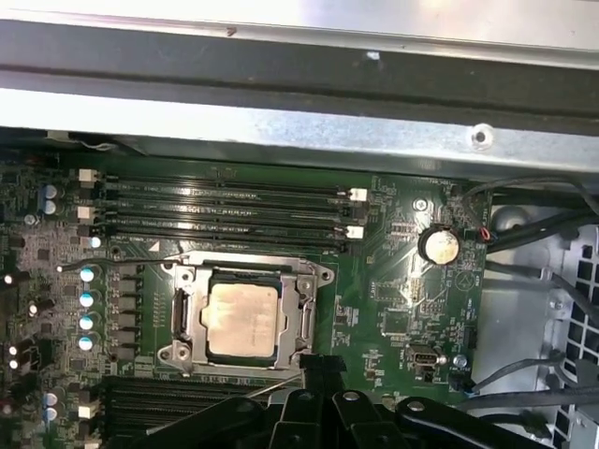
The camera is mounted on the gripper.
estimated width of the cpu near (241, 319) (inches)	1.8
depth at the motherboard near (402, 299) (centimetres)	22.8
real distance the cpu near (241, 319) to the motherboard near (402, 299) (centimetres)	9.9
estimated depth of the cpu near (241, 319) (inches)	8.6
